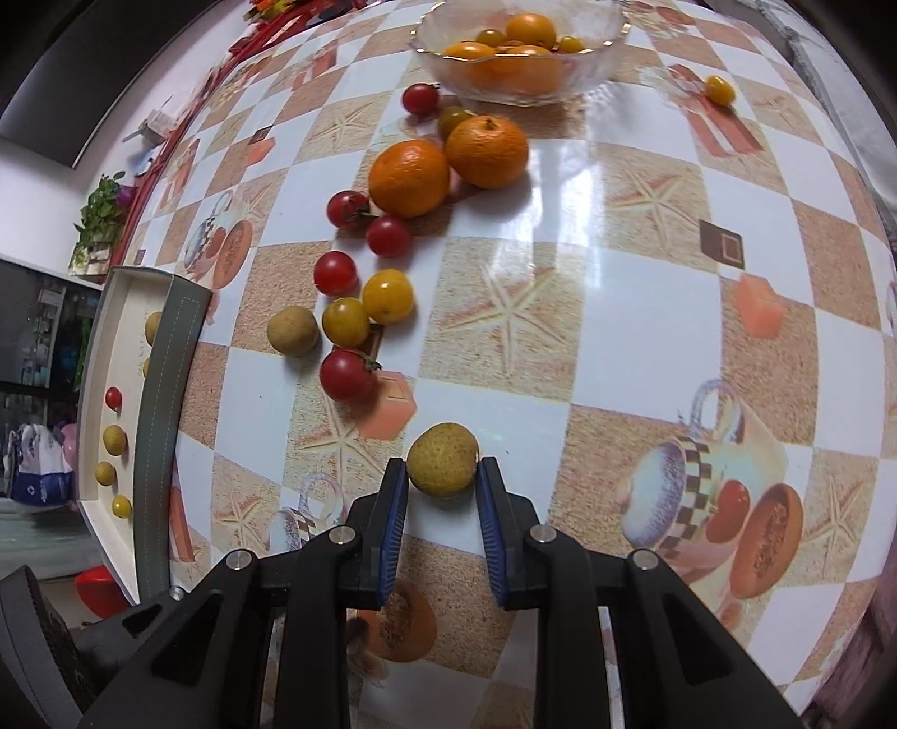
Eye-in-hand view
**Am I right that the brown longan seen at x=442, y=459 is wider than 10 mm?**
Yes

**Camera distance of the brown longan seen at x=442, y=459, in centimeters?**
Roughly 11 cm.

